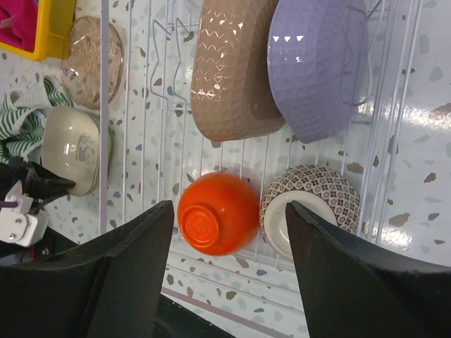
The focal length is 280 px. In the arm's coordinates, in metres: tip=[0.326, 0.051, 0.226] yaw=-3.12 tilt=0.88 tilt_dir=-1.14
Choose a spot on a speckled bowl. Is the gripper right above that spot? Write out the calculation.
Speckled bowl: pixel (317, 186)
Spot straight below the gripper: (294, 179)
Gap right in the image ≈ 0.023 m
Gap up in the image ≈ -0.006 m
Image right, in the arm's axes = (cos(yaw), sin(yaw)) = (cos(-3.12), sin(-3.12)) = (-1.000, -0.022)
Image up, in the arm's axes = (-sin(yaw), cos(yaw)) = (0.022, -1.000)
Move = gap right × image right + gap up × image up = 0.023 × (-1.000, -0.022) + (-0.006) × (0.022, -1.000) = (-0.023, 0.005) m
Target = tip + move = (0.326, 0.051) + (-0.023, 0.005) = (0.303, 0.056) m
Distance to move = √((-0.023)² + 0.005²) = 0.024 m
Lined up (within 0.02 m)? 0.024 ≥ 0.02, so no
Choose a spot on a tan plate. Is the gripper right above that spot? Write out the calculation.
Tan plate: pixel (234, 107)
Spot straight below the gripper: (294, 179)
Gap right in the image ≈ -0.026 m
Gap up in the image ≈ 0.062 m
Image right, in the arm's axes = (cos(yaw), sin(yaw)) = (cos(-3.12), sin(-3.12)) = (-1.000, -0.022)
Image up, in the arm's axes = (-sin(yaw), cos(yaw)) = (0.022, -1.000)
Move = gap right × image right + gap up × image up = -0.026 × (-1.000, -0.022) + 0.062 × (0.022, -1.000) = (0.027, -0.061) m
Target = tip + move = (0.326, 0.051) + (0.027, -0.061) = (0.353, -0.010) m
Distance to move = √(0.027² + (-0.061)²) = 0.067 m
Lined up (within 0.02 m)? 0.067 ≥ 0.02, so no
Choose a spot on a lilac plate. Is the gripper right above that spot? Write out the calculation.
Lilac plate: pixel (318, 36)
Spot straight below the gripper: (294, 179)
Gap right in the image ≈ 0.035 m
Gap up in the image ≈ 0.103 m
Image right, in the arm's axes = (cos(yaw), sin(yaw)) = (cos(-3.12), sin(-3.12)) = (-1.000, -0.022)
Image up, in the arm's axes = (-sin(yaw), cos(yaw)) = (0.022, -1.000)
Move = gap right × image right + gap up × image up = 0.035 × (-1.000, -0.022) + 0.103 × (0.022, -1.000) = (-0.033, -0.104) m
Target = tip + move = (0.326, 0.051) + (-0.033, -0.104) = (0.293, -0.053) m
Distance to move = √((-0.033)² + (-0.104)²) = 0.109 m
Lined up (within 0.02 m)? 0.109 ≥ 0.02, so no
